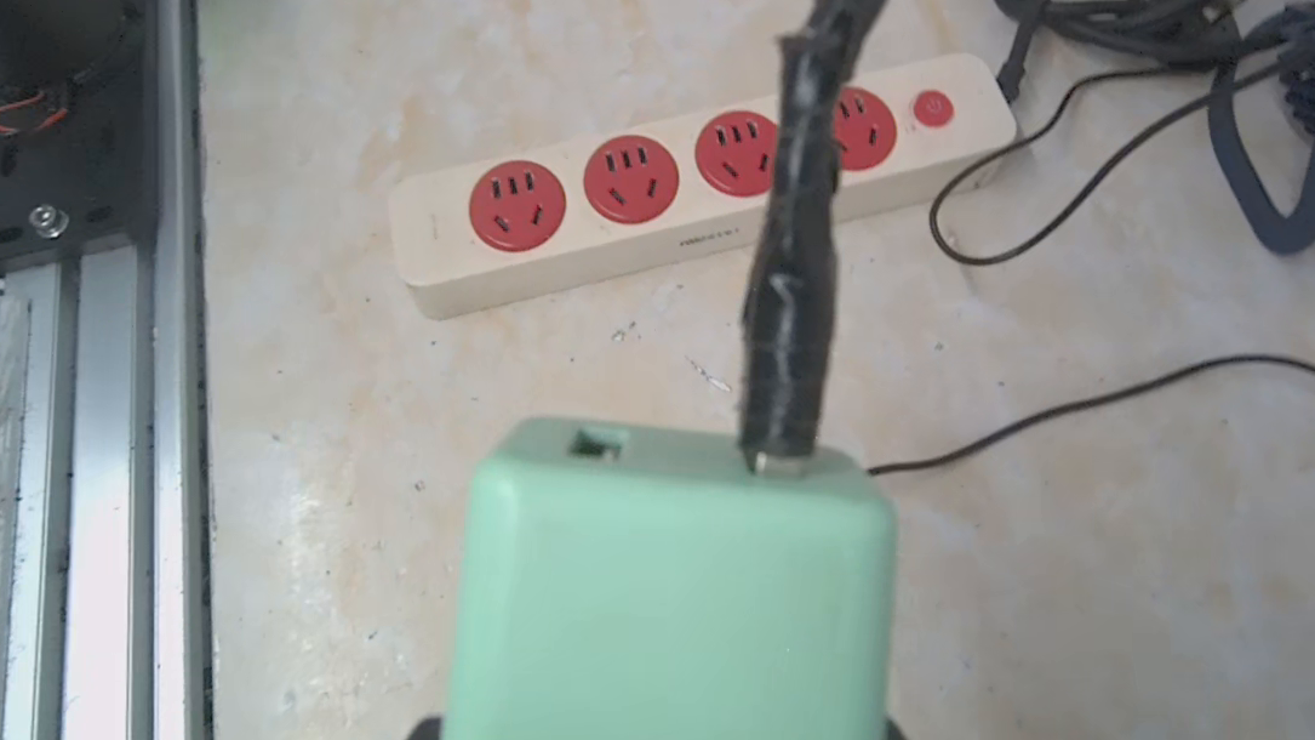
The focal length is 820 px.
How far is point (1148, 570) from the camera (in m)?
0.283
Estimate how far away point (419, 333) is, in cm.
32.2
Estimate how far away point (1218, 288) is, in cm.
32.3
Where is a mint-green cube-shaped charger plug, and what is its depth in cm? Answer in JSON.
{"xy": [663, 723], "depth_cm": 7.4}
